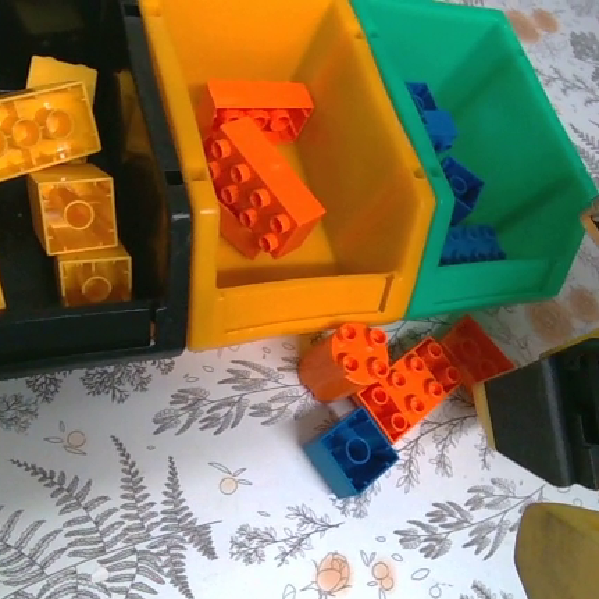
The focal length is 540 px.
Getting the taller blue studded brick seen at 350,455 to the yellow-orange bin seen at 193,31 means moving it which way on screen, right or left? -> Left
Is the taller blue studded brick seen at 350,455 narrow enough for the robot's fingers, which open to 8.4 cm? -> Yes
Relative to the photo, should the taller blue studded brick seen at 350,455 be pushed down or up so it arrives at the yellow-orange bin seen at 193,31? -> Up
